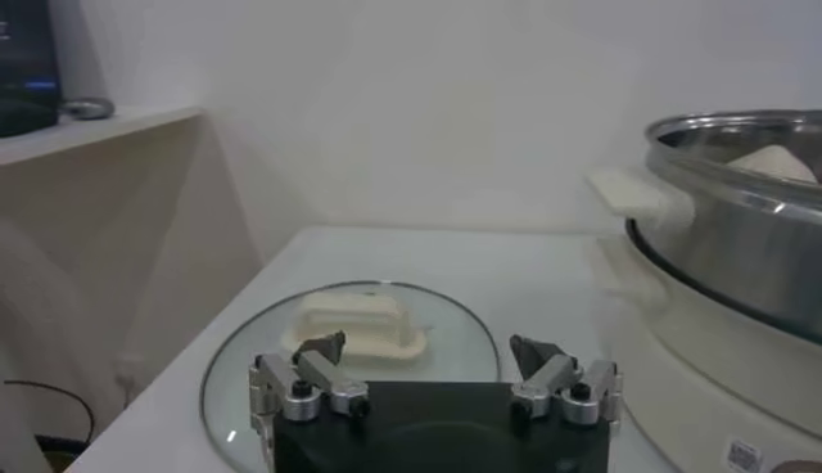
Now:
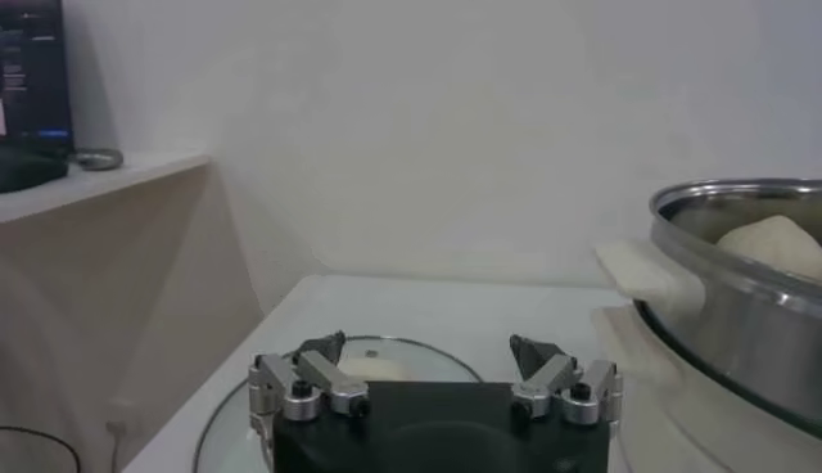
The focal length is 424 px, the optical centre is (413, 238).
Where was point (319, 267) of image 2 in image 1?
[316, 220]
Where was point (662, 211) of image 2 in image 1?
[657, 139]
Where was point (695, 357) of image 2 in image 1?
[683, 274]
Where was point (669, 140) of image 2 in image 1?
[669, 83]
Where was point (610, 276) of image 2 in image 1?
[603, 199]
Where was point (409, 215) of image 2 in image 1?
[405, 165]
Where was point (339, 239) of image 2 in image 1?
[336, 191]
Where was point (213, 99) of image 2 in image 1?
[203, 47]
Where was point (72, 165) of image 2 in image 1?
[62, 114]
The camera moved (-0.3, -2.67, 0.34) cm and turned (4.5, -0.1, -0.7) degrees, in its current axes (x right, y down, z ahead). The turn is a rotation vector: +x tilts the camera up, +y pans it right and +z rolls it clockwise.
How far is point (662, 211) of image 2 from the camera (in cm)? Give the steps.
Match in image 1: (657, 139)
Lens distortion: small
Corrected for the turn = (657, 139) rotated by (-4.5, 0.1, 0.7) degrees = (655, 176)
Parallax in y = 176 − 211 = -35 px
Pixels from centre = 176 − 238 = -62 px
Depth = (focal length × move down − pixels from centre × move ahead) ÷ parallax = (424 × (-2.67) − (-62) × 0.34) ÷ (-35) = (-1132.08 − (-21.08)) ÷ (-35) = -1111 ÷ (-35) = 31.7 cm
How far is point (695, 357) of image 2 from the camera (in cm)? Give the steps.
Match in image 1: (683, 274)
Lens distortion: small
Corrected for the turn = (683, 274) rotated by (-4.5, 0.1, 0.7) degrees = (686, 311)
Parallax in y = 311 − 357 = -46 px
Pixels from centre = 311 − 238 = 73 px
Depth = (focal length × move down − pixels from centre × move ahead) ÷ parallax = (424 × (-2.67) − 73 × 0.34) ÷ (-46) = (-1132.08 − 24.82) ÷ (-46) = -1156.9 ÷ (-46) = 25.2 cm
